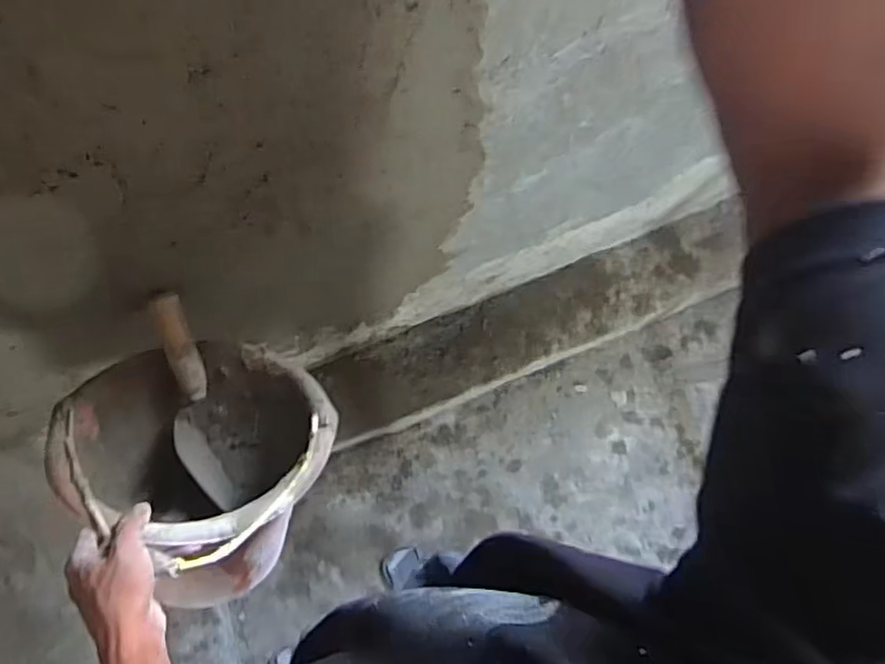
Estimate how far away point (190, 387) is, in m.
0.745
